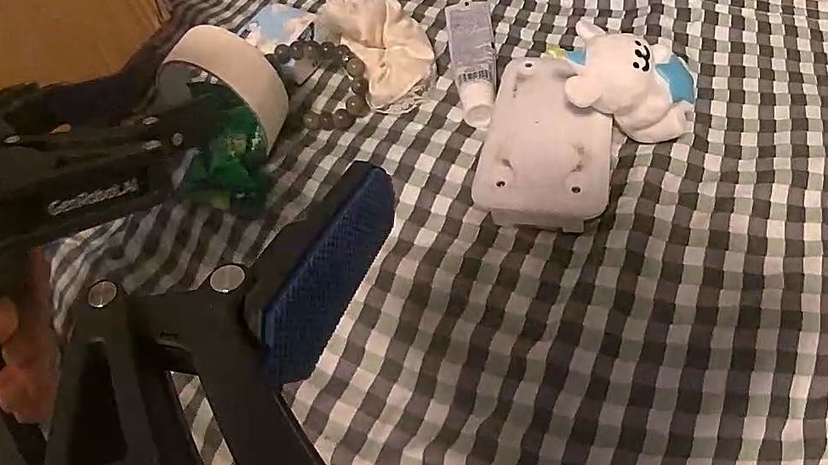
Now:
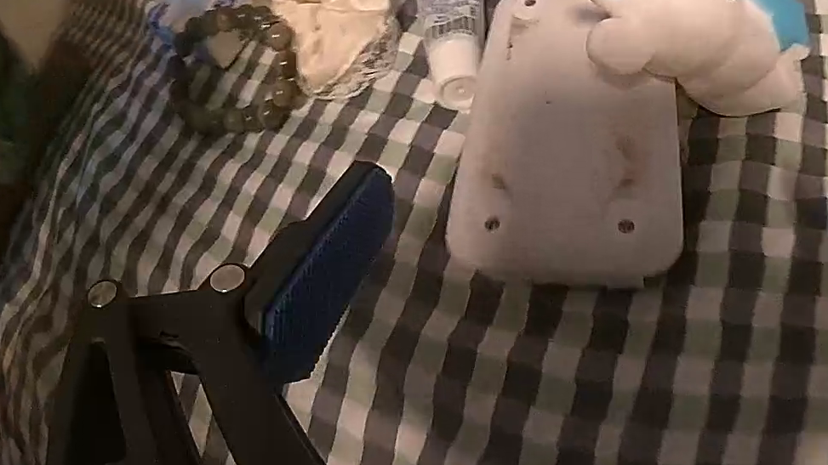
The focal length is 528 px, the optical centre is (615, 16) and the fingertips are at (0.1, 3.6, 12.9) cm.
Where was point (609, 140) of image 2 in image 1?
[570, 144]
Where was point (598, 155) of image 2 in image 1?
[564, 151]
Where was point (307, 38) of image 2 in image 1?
[375, 71]
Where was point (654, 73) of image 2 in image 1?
[599, 110]
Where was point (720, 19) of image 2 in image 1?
[638, 82]
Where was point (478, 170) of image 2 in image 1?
[493, 156]
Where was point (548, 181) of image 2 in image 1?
[534, 163]
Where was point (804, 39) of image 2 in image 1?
[690, 99]
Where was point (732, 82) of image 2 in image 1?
[643, 120]
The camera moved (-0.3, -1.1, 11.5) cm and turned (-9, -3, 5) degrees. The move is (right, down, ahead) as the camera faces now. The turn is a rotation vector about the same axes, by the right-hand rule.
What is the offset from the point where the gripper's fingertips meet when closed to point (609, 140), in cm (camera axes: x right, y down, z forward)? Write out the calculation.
In image 1: (570, 144)
Lens distortion: small
Corrected for the turn = (570, 144) rotated by (9, 3, -5) degrees = (606, 61)
Parallax in y = 61 - 140 = -79 px
Pixels from centre = 61 - 16 = 45 px
Depth = (focal length * move down - pixels from centre * move ahead) / parallax = (528 * (-1.1) - 45 * 11.5) / (-79) = (-580.8 - 517.5) / (-79) = -1098.3 / (-79) = 13.9 cm
Right of the camera = (x - centre x) * depth / focal length = (609 - 615) * 13.9 / 528 = -0.2 cm
Down from the camera = (y - centre y) * depth / focal length = (140 - 16) * 13.9 / 528 = 3.3 cm
Offset = (right, down, depth) - fingertips = (-0.2, 3.3, 13.9) - (0.1, 3.6, 12.9) = (-0.3, -0.3, 1.0) cm
Would the fingertips close on that exact spot? maybe
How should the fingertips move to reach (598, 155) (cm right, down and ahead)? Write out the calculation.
In image 1: (564, 151)
Lens distortion: small
Corrected for the turn = (564, 151) rotated by (9, 3, -5) degrees = (601, 68)
Parallax in y = 68 - 155 = -87 px
Pixels from centre = 68 - 16 = 52 px
Depth = (focal length * move down - pixels from centre * move ahead) / parallax = (528 * (-1.1) - 52 * 11.5) / (-87) = (-580.8 - 598) / (-87) = -1178.8 / (-87) = 13.5 cm
Right of the camera = (x - centre x) * depth / focal length = (598 - 615) * 13.5 / 528 = -0.4 cm
Down from the camera = (y - centre y) * depth / focal length = (155 - 16) * 13.5 / 528 = 3.6 cm
Offset = (right, down, depth) - fingertips = (-0.4, 3.6, 13.5) - (0.1, 3.6, 12.9) = (-0.5, 0.0, 0.6) cm
Would the fingertips close on that exact spot? maybe
